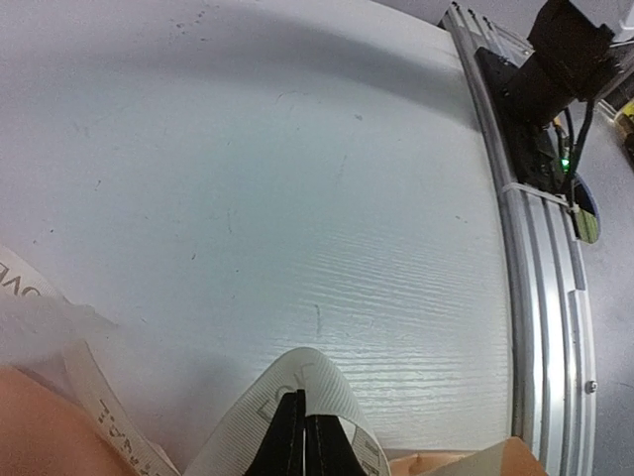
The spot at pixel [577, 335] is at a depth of 8.1 in.
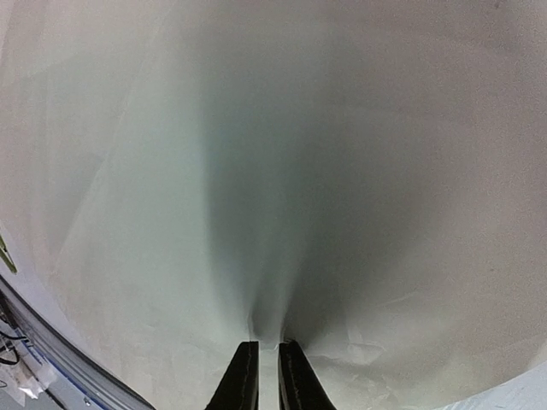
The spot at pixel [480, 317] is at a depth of 2.4 in.
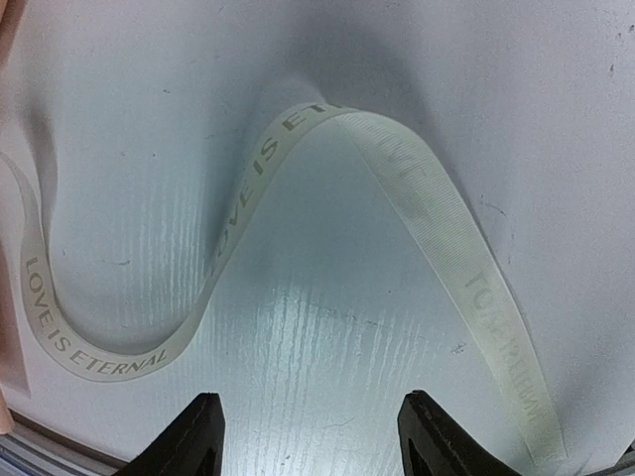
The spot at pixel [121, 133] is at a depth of 4.6 in.
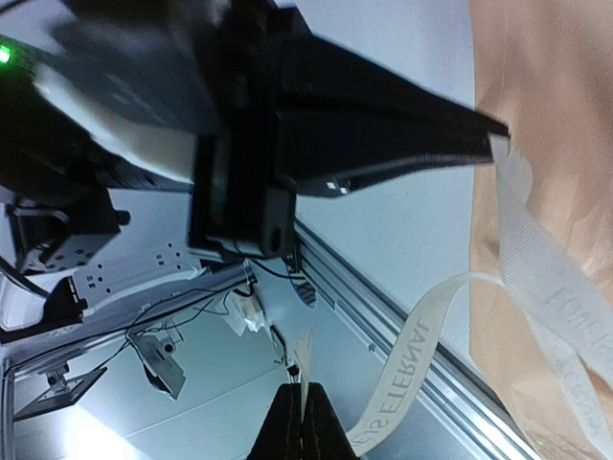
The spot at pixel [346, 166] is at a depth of 3.6 in.
